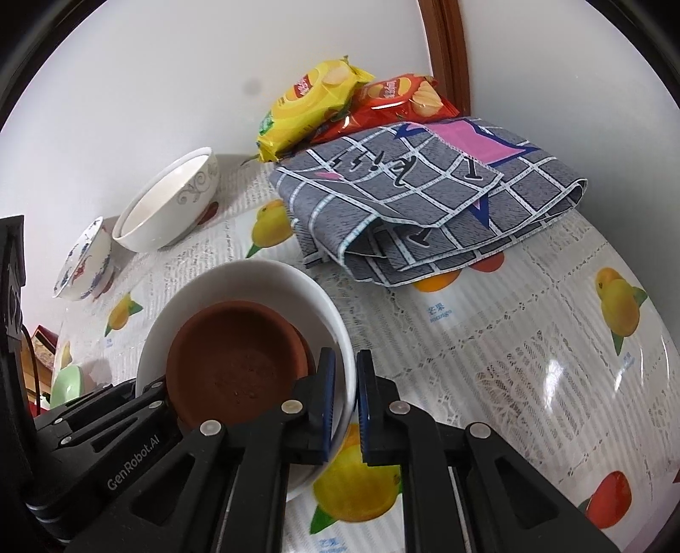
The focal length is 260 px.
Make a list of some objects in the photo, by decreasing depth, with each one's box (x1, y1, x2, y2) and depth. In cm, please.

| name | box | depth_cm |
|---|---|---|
| yellow chip bag | [258, 57, 374, 162] | 25.8 |
| red chip bag | [311, 74, 459, 144] | 25.5 |
| folded gray checkered cloth | [270, 117, 586, 286] | 19.1 |
| brown clay bowl | [166, 300, 314, 429] | 12.5 |

